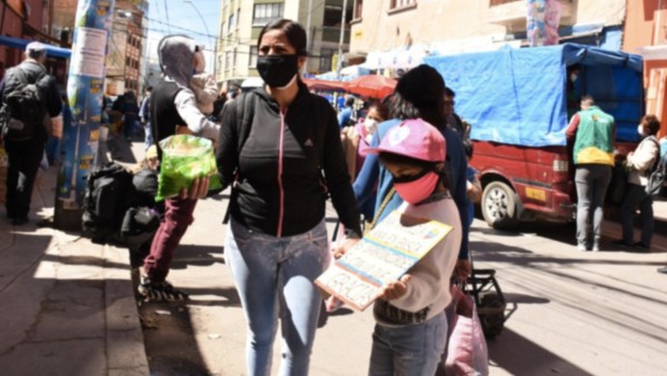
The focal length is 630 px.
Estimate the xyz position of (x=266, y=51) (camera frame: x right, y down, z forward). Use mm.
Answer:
(-315, -637, 2932)

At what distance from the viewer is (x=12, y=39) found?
50.3ft

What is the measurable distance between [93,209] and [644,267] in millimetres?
6556

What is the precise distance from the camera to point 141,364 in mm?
3557

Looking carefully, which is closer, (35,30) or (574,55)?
(574,55)

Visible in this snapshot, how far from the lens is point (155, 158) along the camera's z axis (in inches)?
182

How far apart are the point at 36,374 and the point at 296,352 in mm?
1479

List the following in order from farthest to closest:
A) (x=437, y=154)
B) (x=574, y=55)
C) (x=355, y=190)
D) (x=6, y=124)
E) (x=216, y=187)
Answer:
(x=574, y=55)
(x=6, y=124)
(x=355, y=190)
(x=216, y=187)
(x=437, y=154)

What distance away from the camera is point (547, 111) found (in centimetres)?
906

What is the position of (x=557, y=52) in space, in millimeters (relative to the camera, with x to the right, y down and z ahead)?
(3151, -1900, 8812)

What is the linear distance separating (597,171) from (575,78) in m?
1.84

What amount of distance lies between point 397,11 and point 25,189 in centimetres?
2124

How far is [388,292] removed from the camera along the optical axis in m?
2.23

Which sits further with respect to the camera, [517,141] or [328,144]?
[517,141]

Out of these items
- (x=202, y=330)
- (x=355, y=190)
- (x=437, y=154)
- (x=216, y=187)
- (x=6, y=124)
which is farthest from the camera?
(x=6, y=124)

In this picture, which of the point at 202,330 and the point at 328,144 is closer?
the point at 328,144

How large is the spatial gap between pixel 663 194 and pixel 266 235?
13.7m

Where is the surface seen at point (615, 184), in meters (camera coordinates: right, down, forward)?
(4.12, -0.06, 9.16)

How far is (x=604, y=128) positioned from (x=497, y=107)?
1.95 m

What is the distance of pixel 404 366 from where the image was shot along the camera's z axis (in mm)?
2533

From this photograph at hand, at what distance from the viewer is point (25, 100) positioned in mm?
6332

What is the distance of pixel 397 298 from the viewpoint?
89.8 inches

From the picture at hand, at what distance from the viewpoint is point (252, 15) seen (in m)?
56.0
